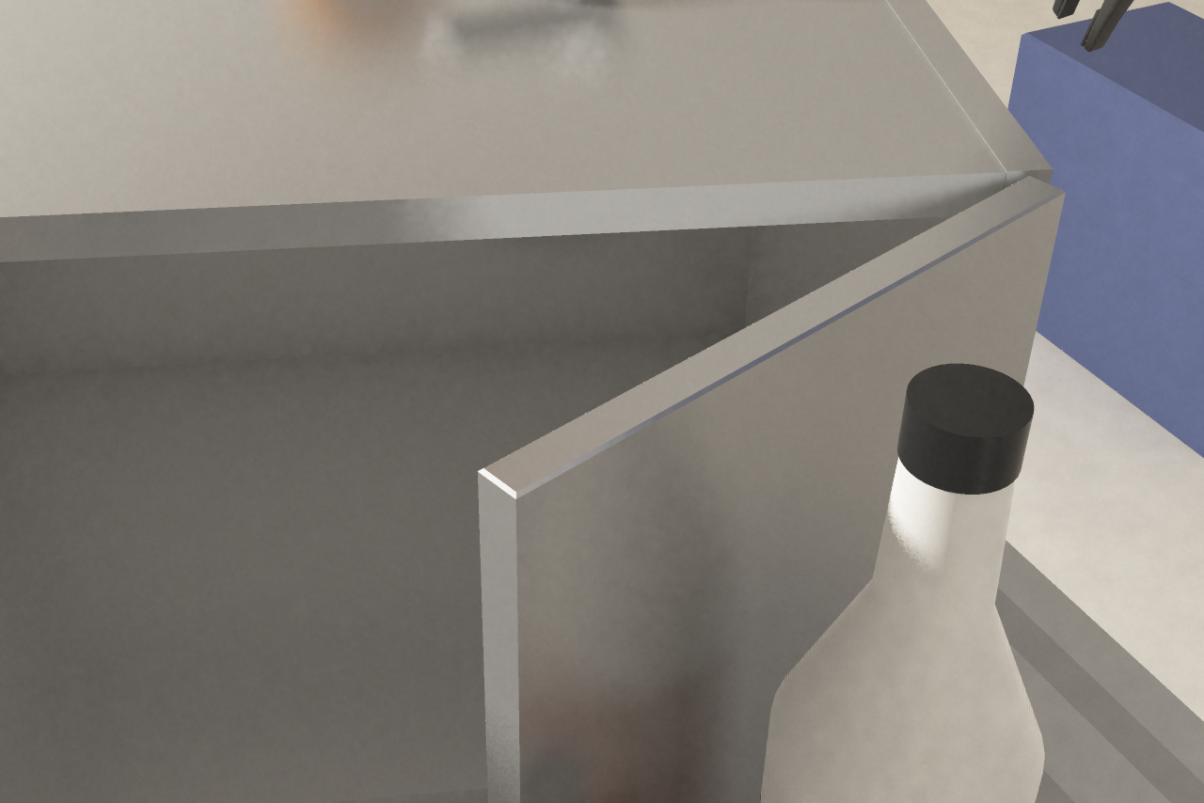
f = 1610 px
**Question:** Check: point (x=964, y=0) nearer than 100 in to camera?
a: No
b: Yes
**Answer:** a

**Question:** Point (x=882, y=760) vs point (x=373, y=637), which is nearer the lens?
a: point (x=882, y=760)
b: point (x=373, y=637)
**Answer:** a

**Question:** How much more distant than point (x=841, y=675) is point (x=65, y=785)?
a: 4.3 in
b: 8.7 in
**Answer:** b

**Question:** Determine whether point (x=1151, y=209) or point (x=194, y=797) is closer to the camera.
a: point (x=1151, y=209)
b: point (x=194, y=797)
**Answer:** b

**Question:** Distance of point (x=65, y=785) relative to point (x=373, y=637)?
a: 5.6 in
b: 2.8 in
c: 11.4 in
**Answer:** a

